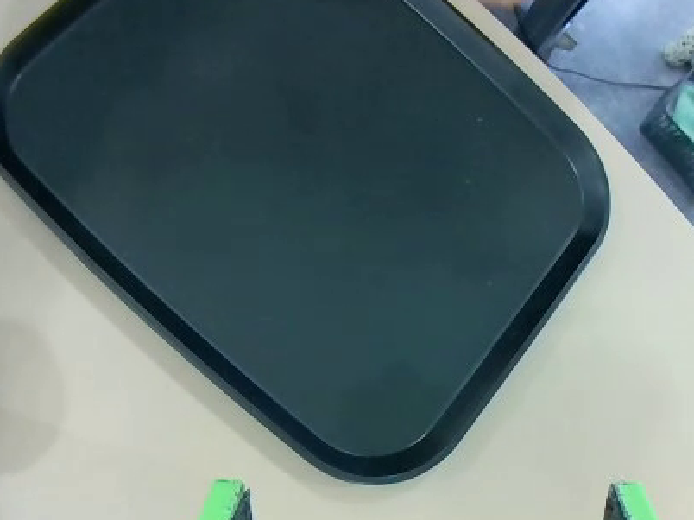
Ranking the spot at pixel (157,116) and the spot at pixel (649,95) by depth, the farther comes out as the spot at pixel (649,95).
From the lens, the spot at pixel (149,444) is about 31.0cm away.
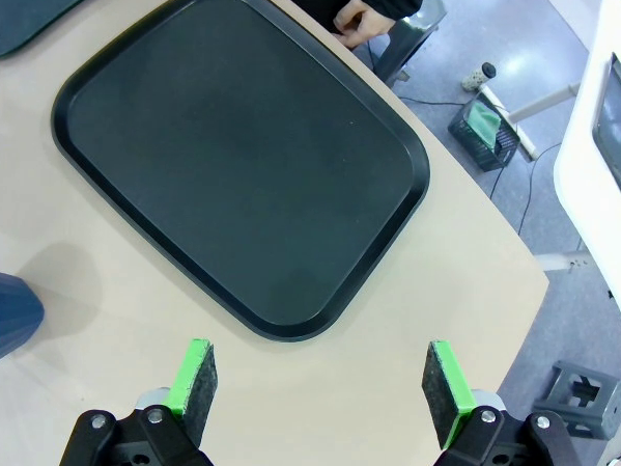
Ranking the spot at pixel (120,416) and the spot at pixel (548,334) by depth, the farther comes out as the spot at pixel (548,334).
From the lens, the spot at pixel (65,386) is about 26.8cm away.
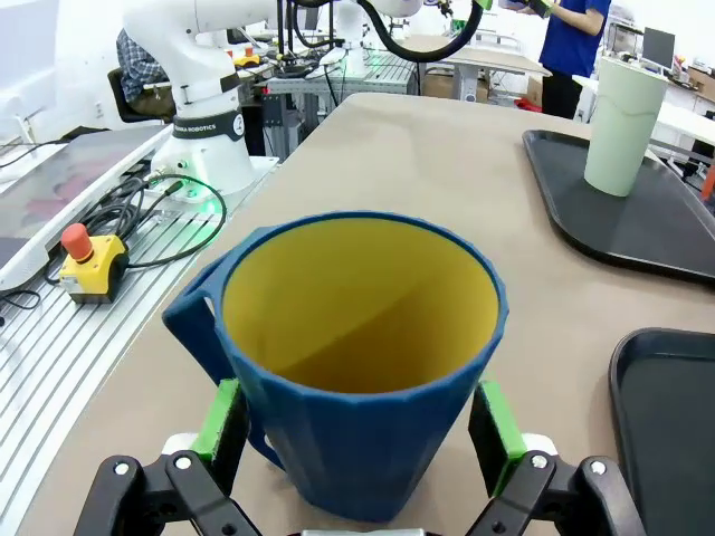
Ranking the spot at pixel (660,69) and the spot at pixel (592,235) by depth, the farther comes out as the spot at pixel (660,69).
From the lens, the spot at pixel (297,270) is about 12.3cm away.
